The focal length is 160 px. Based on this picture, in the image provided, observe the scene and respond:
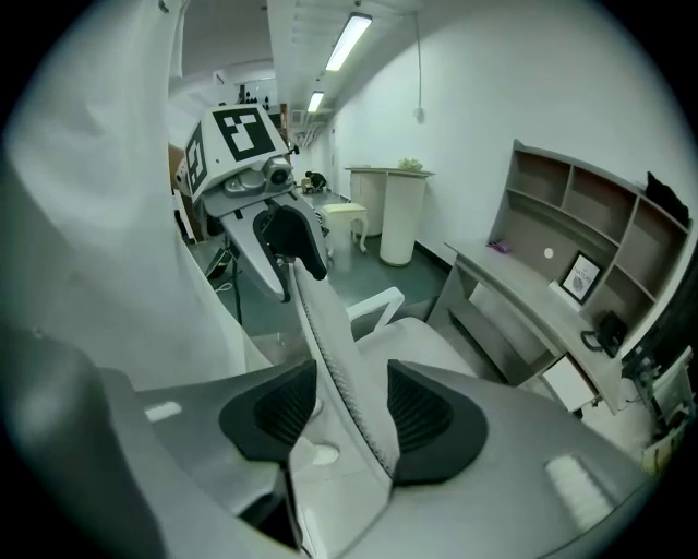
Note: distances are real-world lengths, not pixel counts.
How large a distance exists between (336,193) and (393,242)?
3.831 metres

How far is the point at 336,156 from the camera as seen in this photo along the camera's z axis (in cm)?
373.3

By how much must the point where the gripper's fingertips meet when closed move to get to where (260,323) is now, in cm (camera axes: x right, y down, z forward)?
(-53.1, 21.8, 82.1)

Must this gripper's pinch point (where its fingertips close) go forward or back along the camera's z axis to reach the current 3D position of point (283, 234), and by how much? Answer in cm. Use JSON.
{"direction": "forward", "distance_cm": 9.3}

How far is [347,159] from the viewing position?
3.048m

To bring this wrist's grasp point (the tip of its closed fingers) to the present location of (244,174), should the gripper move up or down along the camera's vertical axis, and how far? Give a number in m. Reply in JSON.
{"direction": "up", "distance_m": 0.152}

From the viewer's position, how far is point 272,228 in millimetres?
199

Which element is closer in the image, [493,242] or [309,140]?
[493,242]

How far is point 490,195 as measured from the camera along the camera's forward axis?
0.785 meters

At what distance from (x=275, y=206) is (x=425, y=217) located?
158.1 centimetres

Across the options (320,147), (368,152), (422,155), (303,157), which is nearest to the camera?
(422,155)

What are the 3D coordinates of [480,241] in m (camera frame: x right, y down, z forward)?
(0.787, -0.224, 0.813)

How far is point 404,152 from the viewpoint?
1450mm

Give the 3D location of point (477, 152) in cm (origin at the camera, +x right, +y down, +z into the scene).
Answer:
(85.3, -84.0, 75.7)

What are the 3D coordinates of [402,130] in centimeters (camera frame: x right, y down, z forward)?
(58.4, -157.9, 134.7)

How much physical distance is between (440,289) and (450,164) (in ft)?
3.202

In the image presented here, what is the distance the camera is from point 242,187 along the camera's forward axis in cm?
12.5

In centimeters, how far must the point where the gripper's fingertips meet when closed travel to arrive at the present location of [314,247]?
12.3

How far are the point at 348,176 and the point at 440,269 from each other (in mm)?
2940

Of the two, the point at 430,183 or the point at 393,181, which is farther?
the point at 430,183

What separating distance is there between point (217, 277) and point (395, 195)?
5.286ft

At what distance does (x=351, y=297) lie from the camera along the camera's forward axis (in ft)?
3.627

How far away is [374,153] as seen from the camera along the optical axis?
79.07 inches

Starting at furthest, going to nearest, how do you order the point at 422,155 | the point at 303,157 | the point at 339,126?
the point at 303,157 > the point at 339,126 > the point at 422,155

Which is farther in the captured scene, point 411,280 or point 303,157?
point 303,157

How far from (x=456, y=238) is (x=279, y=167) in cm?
137.9

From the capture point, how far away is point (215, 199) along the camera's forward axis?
4.50 inches
